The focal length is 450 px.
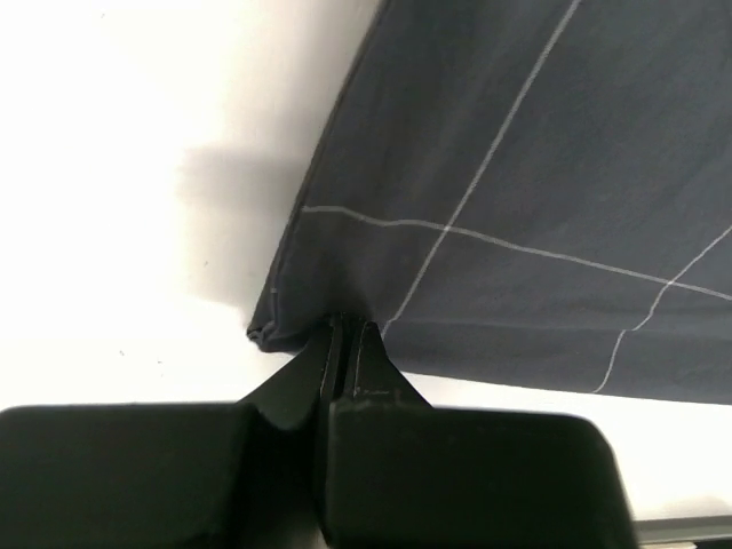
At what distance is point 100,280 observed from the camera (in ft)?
0.41

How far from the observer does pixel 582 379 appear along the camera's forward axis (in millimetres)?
190

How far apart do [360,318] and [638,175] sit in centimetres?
9.4

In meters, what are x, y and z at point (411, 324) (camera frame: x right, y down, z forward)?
(0.016, 0.016, 0.157)

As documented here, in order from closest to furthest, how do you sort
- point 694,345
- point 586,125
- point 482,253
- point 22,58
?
point 22,58 < point 586,125 < point 482,253 < point 694,345

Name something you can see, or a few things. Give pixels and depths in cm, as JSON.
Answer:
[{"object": "mat", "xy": [515, 172], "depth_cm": 12.5}]

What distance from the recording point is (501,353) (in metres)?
0.17

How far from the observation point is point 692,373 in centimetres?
19.7

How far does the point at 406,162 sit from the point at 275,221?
1.51 inches

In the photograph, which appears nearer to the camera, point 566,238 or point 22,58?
point 22,58

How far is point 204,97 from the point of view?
0.10 metres

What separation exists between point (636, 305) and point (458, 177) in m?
0.10

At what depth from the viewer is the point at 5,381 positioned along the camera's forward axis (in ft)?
0.47

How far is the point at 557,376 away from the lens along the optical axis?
7.36 inches

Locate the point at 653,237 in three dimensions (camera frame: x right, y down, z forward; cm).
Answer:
(9.6, -1.4, 14.8)

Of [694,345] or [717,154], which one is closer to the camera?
[717,154]

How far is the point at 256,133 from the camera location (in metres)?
0.10

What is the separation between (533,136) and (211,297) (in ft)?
0.34
